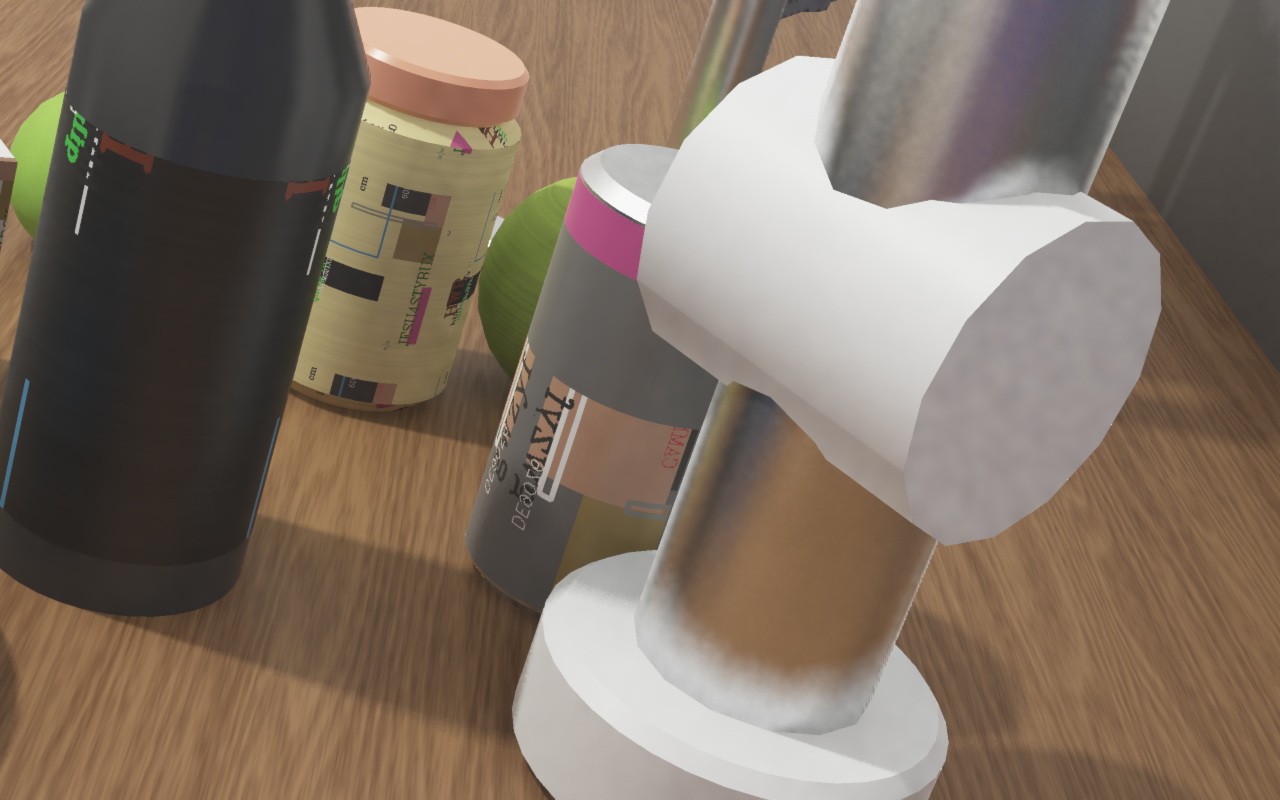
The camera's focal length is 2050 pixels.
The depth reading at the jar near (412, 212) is 60.6 cm.
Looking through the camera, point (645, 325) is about 52.0 cm away.
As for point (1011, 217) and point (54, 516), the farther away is point (54, 516).
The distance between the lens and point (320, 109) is 45.9 cm.
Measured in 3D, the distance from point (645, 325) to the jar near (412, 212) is 11.6 cm.
